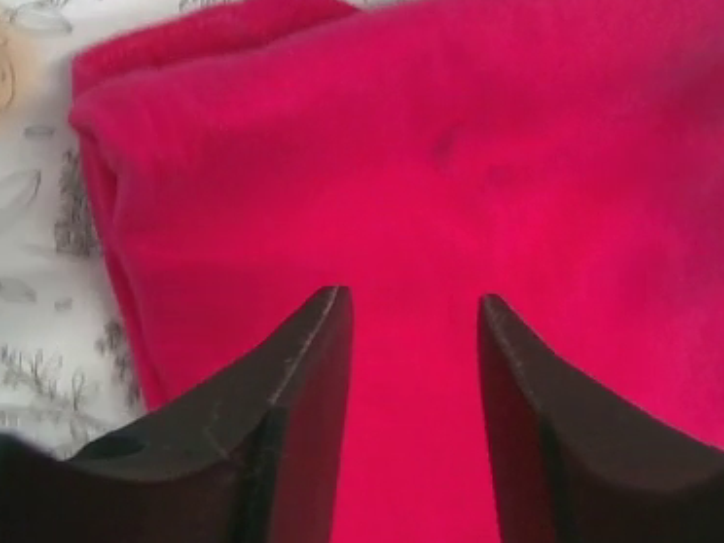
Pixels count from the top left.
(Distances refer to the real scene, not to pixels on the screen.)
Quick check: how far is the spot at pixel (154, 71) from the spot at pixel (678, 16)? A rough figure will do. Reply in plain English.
The distance of the spot at pixel (154, 71) from the spot at pixel (678, 16) is about 15 cm.
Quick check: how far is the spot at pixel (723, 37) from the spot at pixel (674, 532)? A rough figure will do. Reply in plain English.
The distance of the spot at pixel (723, 37) from the spot at pixel (674, 532) is about 23 cm.
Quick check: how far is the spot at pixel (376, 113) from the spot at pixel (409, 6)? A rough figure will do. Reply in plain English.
The distance of the spot at pixel (376, 113) from the spot at pixel (409, 6) is about 3 cm.
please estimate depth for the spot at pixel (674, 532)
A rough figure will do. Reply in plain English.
Relative to the camera, the spot at pixel (674, 532) sits at a depth of 5 cm.
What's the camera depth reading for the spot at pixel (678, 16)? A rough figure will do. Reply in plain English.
The spot at pixel (678, 16) has a depth from the camera of 22 cm.
